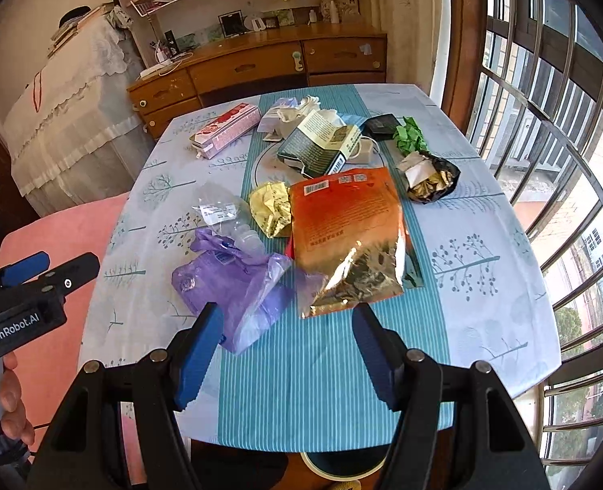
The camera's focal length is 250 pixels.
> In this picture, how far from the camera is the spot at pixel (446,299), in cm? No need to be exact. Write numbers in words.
Twenty-three centimetres
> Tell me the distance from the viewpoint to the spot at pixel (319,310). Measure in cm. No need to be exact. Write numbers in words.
Twenty-two centimetres
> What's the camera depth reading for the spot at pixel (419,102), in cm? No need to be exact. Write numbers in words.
Forty-four centimetres
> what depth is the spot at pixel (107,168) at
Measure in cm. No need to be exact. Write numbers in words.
One hundred five centimetres
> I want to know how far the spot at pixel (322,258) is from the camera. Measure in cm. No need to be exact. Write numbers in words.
Twenty-three centimetres
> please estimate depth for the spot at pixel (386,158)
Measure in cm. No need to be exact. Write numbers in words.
Thirty-five centimetres
